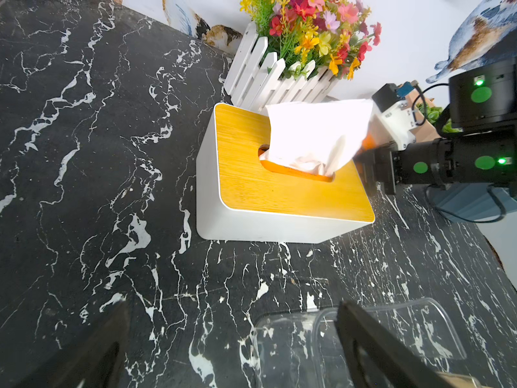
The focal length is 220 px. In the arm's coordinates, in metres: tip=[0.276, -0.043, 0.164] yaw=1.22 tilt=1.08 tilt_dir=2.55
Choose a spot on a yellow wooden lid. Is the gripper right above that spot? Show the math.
Yellow wooden lid: pixel (257, 189)
Going straight down, the gripper lands at: (171, 324)
Error right in the picture ≈ 0.048 m
Error up in the picture ≈ 0.106 m
Picture right, in the arm's axes = (cos(yaw), sin(yaw)) = (cos(1.22), sin(1.22)) = (0.344, 0.939)
Picture up, in the arm's axes = (-sin(yaw), cos(yaw)) = (-0.939, 0.344)
Move = error right × picture right + error up × picture up = 0.048 × (0.344, 0.939) + 0.106 × (-0.939, 0.344) = (-0.083, 0.082) m
Target = tip + move = (0.276, -0.043) + (-0.083, 0.082) = (0.193, 0.039) m
Length of the move = √((-0.083)² + 0.082²) = 0.117 m
Lined up (within 0.02 m)? 0.117 ≥ 0.02, so no
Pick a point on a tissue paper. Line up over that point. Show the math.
Tissue paper: pixel (317, 132)
Going straight down, the gripper lands at: (171, 324)
Error right in the picture ≈ 0.103 m
Error up in the picture ≈ 0.164 m
Picture right, in the arm's axes = (cos(yaw), sin(yaw)) = (cos(1.22), sin(1.22)) = (0.344, 0.939)
Picture up, in the arm's axes = (-sin(yaw), cos(yaw)) = (-0.939, 0.344)
Move = error right × picture right + error up × picture up = 0.103 × (0.344, 0.939) + 0.164 × (-0.939, 0.344) = (-0.119, 0.153) m
Target = tip + move = (0.276, -0.043) + (-0.119, 0.153) = (0.157, 0.110) m
Length of the move = √((-0.119)² + 0.153²) = 0.194 m
Lined up before the move (within 0.02 m)? 0.194 ≥ 0.02, so no
